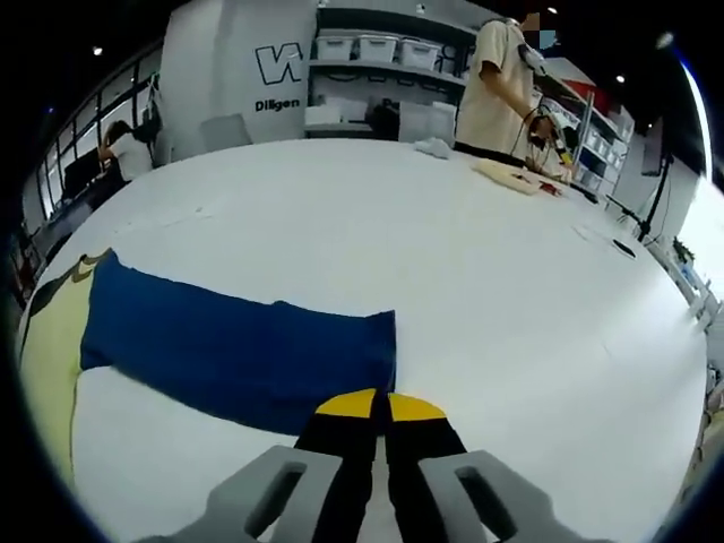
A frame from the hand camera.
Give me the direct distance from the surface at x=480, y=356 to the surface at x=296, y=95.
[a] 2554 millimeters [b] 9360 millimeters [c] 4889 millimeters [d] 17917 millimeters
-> [a] 2554 millimeters
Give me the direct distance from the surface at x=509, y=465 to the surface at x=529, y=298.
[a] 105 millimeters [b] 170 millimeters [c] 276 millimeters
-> [b] 170 millimeters
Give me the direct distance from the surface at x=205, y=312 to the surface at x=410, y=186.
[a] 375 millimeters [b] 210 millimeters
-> [a] 375 millimeters
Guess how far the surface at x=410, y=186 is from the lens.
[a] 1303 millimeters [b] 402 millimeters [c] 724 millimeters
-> [b] 402 millimeters
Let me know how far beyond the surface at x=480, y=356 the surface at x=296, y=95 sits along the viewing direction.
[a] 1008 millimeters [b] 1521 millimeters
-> [b] 1521 millimeters
